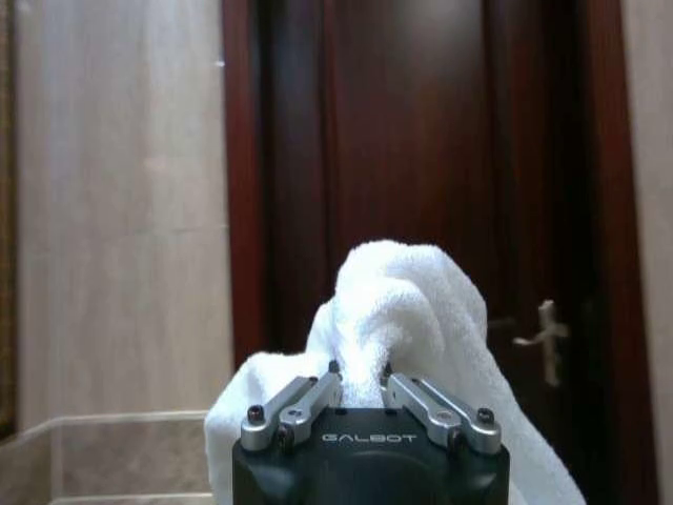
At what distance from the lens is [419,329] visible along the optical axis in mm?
196

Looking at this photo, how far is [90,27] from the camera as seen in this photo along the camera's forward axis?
0.814 m

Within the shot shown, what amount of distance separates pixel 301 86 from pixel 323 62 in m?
0.071

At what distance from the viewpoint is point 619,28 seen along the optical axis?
0.685m

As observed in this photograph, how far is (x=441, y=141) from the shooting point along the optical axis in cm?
82.5

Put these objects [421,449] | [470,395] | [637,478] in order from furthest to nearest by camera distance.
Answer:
1. [637,478]
2. [470,395]
3. [421,449]

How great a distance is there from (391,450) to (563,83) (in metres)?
0.913

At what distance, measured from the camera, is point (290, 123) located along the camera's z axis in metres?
0.853

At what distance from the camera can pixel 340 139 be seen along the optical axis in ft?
2.767

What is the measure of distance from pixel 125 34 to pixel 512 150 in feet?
3.077

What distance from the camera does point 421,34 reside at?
0.836 m

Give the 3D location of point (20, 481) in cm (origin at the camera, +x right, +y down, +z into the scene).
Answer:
(-57.3, 30.4, 61.2)

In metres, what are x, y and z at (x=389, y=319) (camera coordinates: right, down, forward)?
(0.027, 0.027, 0.190)

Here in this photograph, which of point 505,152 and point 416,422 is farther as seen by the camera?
point 505,152

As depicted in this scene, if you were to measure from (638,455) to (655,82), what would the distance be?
55.7 centimetres

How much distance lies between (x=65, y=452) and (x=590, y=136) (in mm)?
1244

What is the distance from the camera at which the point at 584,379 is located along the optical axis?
30.46 inches

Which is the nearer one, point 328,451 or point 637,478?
point 328,451

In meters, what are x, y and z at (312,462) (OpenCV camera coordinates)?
(-0.010, 0.052, 0.115)

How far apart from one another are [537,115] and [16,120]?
47.41 inches

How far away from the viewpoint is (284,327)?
2.696 ft

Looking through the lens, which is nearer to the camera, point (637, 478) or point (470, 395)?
point (470, 395)

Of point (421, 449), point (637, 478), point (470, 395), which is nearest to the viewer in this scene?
point (421, 449)
